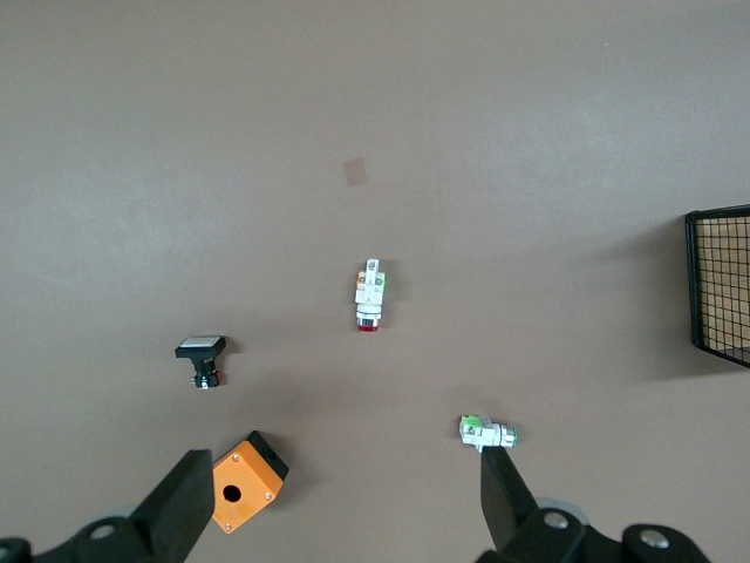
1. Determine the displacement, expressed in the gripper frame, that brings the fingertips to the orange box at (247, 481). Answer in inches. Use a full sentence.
The TCP reaches the orange box at (247, 481) after a tool-frame translation of 5.5 inches to the left, 7.5 inches down and 13.2 inches forward.
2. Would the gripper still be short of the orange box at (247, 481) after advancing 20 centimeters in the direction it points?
Yes
